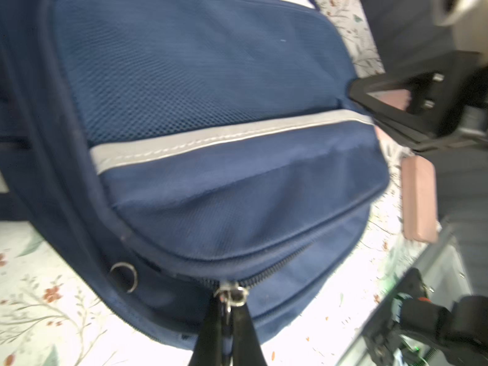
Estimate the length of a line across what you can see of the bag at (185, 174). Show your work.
Real size: about 30.8 cm
Edge pixels: (2, 174), (388, 174)
Size in the image = 388 - 2 = 386 px
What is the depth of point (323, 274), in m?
0.119
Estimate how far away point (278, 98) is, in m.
0.127
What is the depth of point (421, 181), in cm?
43.1
